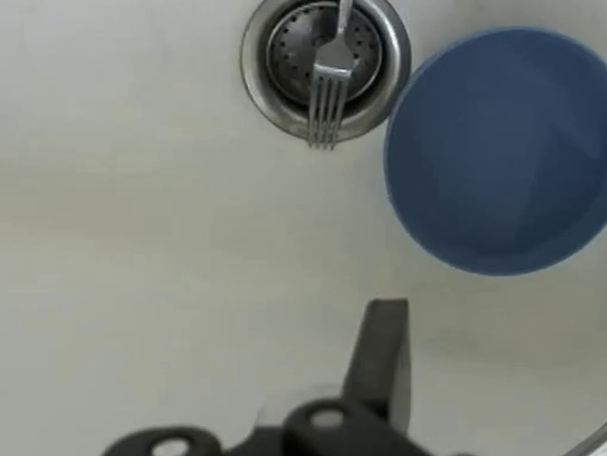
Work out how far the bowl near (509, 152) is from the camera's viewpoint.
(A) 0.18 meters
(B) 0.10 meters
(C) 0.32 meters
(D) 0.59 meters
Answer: (D)
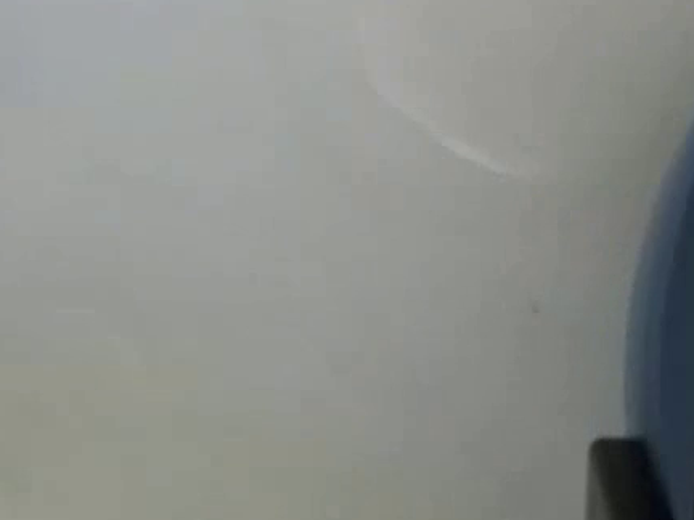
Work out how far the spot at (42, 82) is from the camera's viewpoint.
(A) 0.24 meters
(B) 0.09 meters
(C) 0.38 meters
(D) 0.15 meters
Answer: (A)
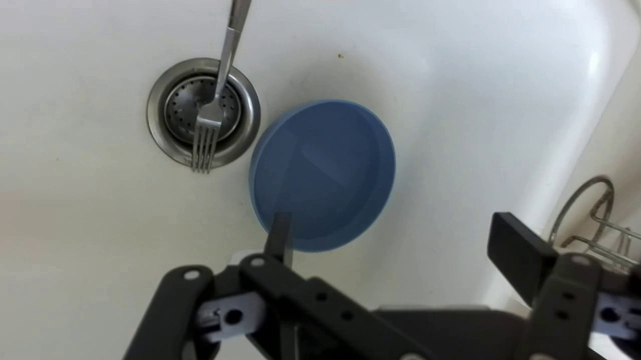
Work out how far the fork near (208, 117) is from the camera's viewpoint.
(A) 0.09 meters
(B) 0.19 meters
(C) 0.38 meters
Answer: (C)
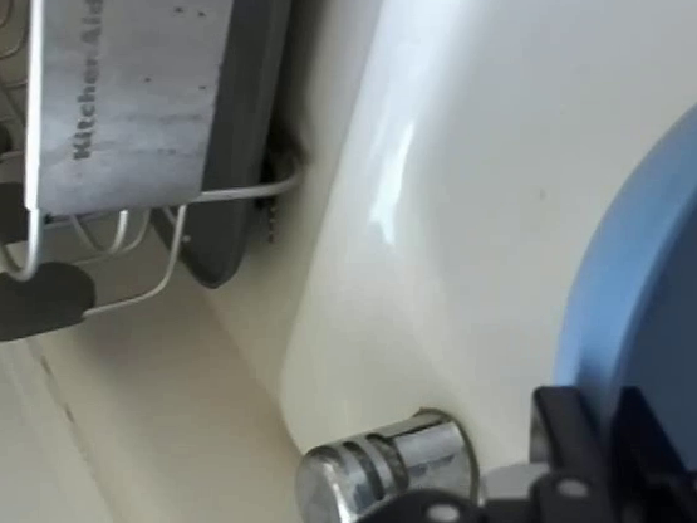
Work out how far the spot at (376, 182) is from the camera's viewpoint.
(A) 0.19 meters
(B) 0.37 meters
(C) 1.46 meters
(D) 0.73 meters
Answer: (B)
